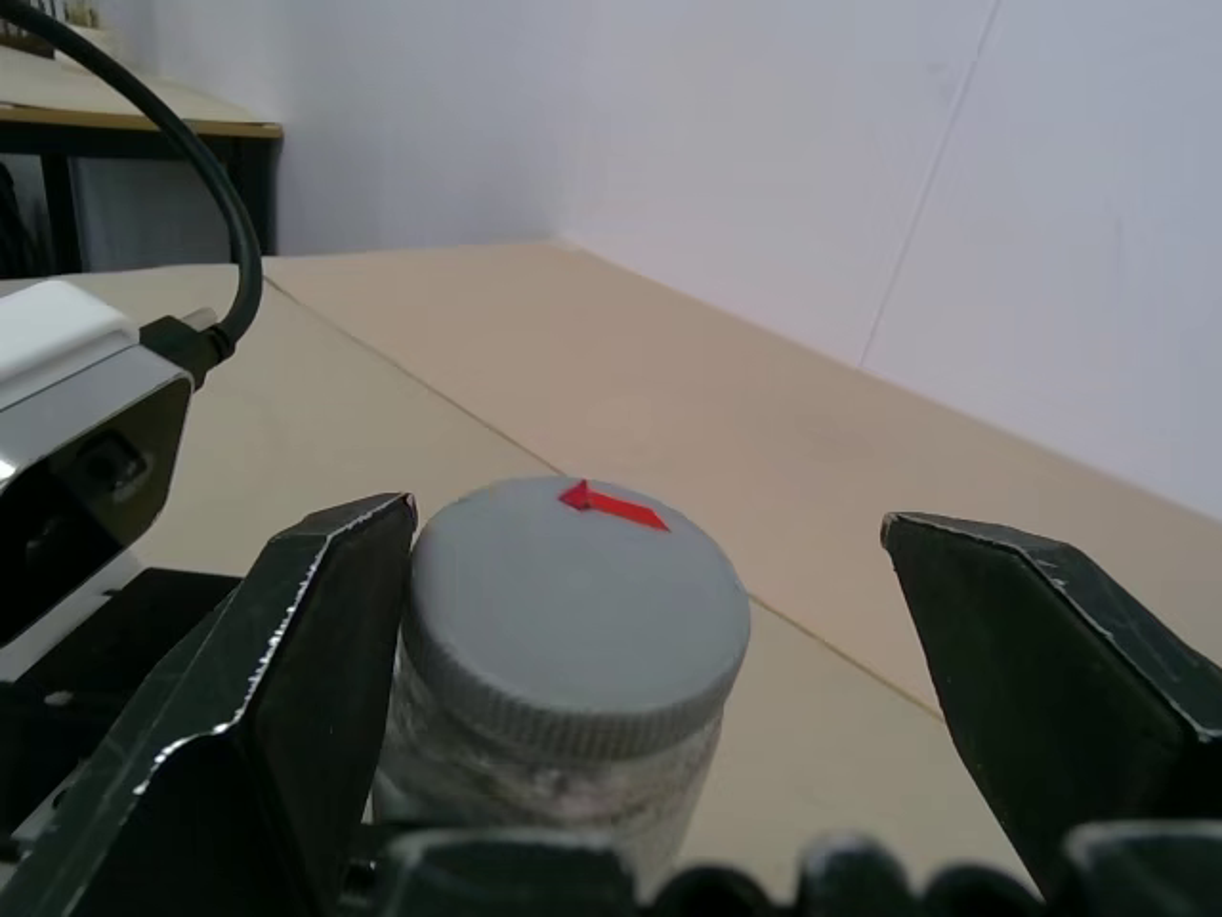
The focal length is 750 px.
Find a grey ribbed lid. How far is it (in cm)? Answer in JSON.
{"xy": [583, 635], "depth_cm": 8.9}
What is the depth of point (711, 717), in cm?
9.3
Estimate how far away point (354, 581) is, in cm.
7.5
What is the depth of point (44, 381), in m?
0.115
